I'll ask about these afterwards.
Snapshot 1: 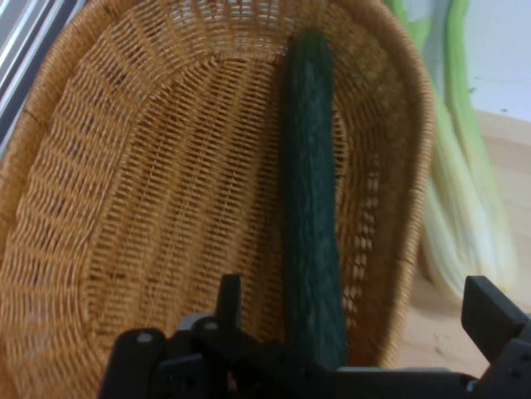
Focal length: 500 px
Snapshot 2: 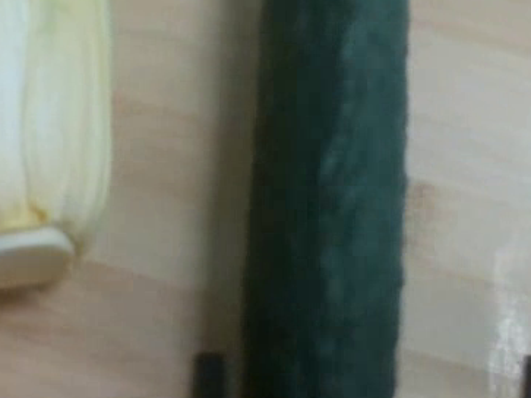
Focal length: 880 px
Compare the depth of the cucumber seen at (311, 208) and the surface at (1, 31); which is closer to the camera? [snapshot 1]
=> cucumber seen at (311, 208)
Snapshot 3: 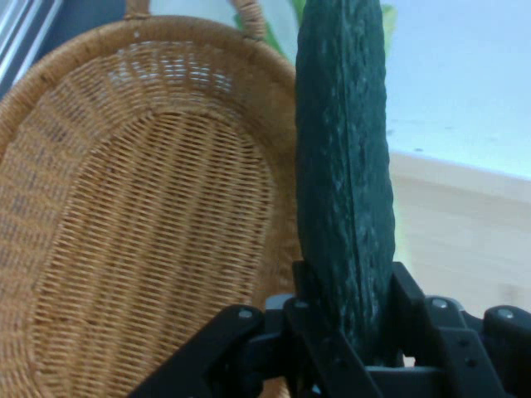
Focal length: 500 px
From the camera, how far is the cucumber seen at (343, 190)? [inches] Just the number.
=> 5.9
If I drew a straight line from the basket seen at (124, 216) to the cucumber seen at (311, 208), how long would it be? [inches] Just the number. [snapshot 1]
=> 5.7
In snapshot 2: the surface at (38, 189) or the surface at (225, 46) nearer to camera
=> surface at (38, 189)
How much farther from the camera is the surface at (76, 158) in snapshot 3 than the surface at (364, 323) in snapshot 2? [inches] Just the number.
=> 9.7
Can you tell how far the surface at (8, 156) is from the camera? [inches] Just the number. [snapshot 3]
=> 15.6
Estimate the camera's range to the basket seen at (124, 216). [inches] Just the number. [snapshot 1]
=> 14.9
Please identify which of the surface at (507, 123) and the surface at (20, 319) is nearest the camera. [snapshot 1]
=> surface at (20, 319)
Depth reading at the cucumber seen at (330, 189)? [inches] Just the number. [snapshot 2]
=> 7.7
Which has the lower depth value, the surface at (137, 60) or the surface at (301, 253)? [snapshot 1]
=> surface at (301, 253)
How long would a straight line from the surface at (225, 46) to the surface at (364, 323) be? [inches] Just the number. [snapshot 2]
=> 4.0
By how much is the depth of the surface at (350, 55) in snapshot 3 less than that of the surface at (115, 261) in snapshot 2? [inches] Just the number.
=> 2.9
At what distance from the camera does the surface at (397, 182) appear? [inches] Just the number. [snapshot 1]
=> 13.1
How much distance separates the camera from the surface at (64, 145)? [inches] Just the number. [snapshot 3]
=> 16.9
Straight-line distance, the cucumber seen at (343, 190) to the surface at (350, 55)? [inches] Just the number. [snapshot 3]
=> 1.6
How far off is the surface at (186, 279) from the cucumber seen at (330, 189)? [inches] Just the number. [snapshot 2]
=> 2.1
